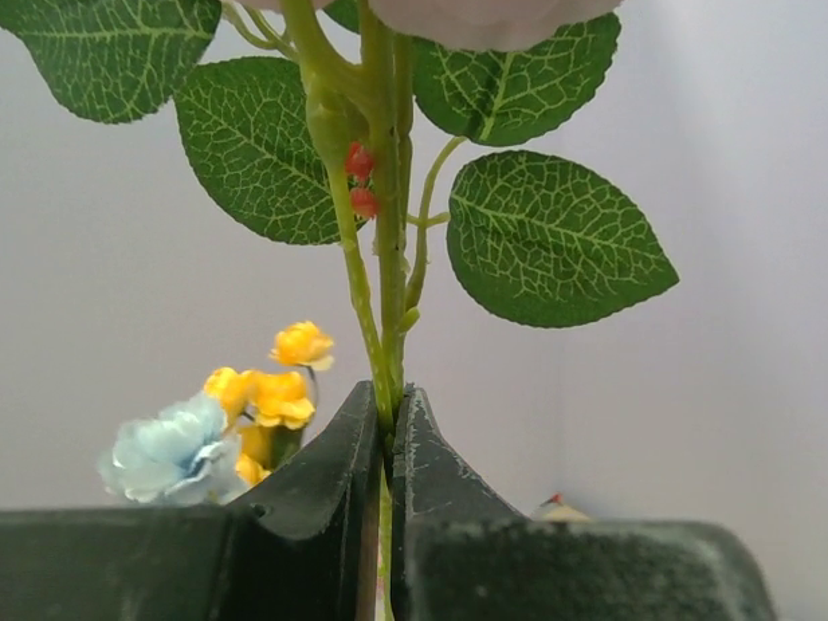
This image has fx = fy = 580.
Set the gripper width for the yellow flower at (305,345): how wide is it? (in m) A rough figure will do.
0.05 m
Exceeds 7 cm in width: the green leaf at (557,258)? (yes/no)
No
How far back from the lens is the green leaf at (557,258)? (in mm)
98 mm
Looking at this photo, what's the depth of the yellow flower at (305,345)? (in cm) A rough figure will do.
52 cm
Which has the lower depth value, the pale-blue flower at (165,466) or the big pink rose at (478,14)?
The big pink rose
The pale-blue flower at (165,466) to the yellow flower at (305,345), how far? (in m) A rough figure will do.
0.22 m
